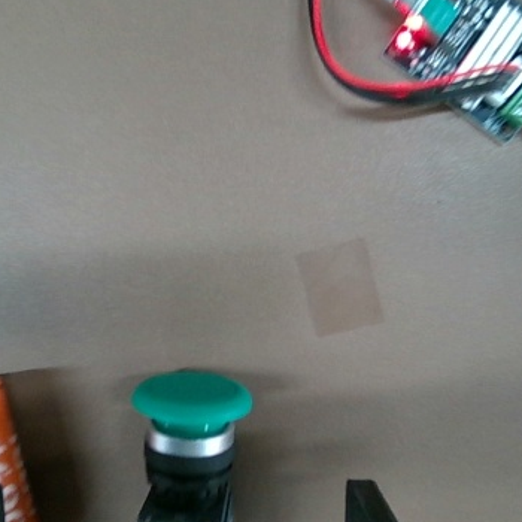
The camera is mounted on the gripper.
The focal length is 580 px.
In terms of the image's left and right, which way does the small circuit board located at (475, 43) go to reach the green-capped button located at (188, 421)?
Left

To get to the green-capped button located at (188, 421), does the small circuit board located at (475, 43) need to travel up or down in the frame?
Down

